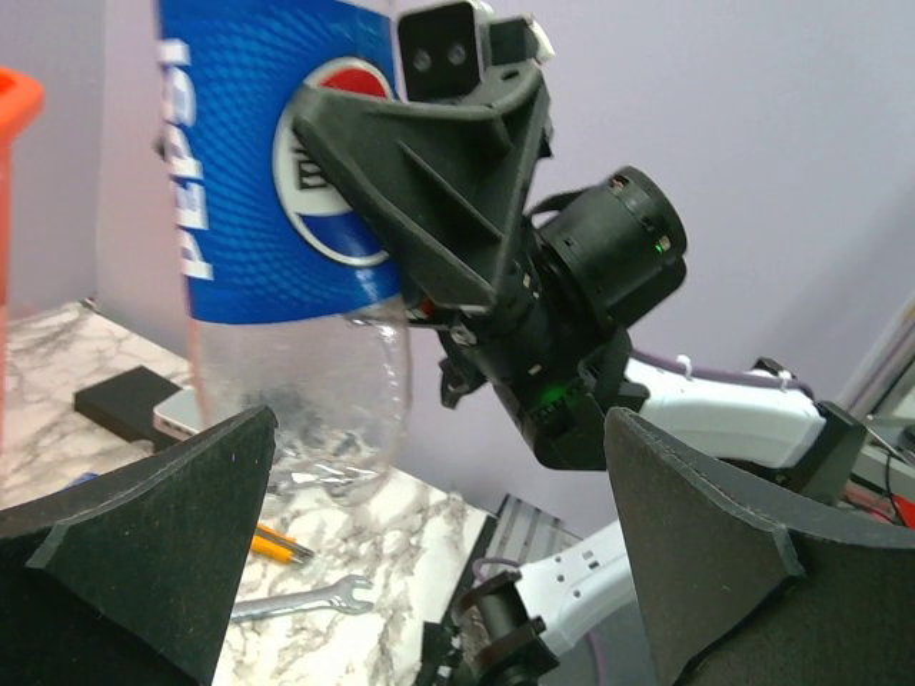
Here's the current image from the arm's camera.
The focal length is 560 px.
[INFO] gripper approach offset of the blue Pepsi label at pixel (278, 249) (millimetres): 28
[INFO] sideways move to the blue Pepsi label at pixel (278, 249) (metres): left by 0.039
